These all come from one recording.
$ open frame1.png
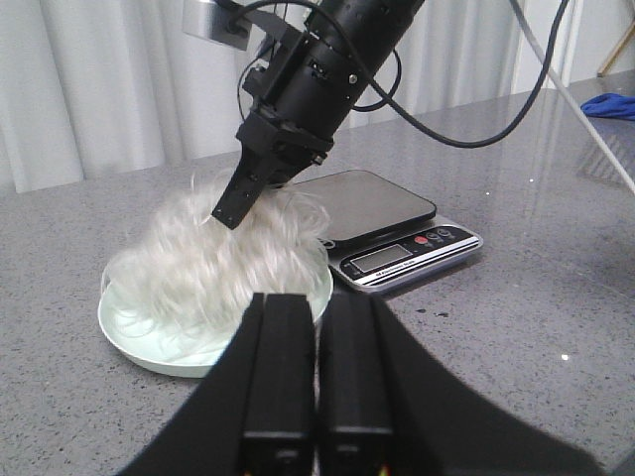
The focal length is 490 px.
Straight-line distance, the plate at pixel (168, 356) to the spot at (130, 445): 3 inches.
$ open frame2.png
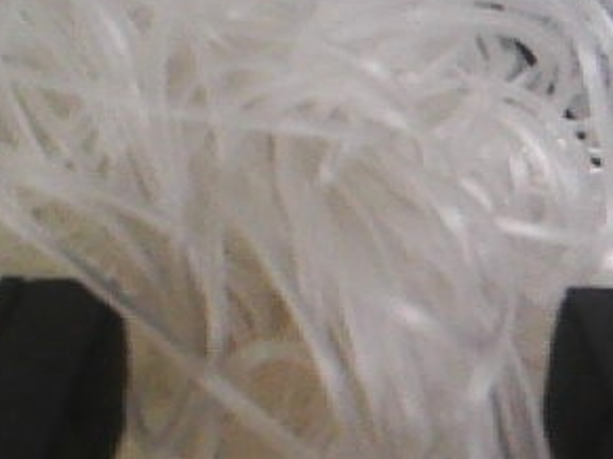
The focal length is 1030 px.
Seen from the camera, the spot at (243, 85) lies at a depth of 5 inches.
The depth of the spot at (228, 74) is 5 inches.
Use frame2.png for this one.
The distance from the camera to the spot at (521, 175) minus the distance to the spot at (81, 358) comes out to 2 inches.
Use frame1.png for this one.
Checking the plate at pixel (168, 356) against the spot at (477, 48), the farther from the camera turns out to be the spot at (477, 48).
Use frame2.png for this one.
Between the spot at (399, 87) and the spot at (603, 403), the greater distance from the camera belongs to the spot at (399, 87).
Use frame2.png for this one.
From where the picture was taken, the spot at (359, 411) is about 5 inches away.
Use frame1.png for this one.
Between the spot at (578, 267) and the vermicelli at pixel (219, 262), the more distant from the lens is the spot at (578, 267).
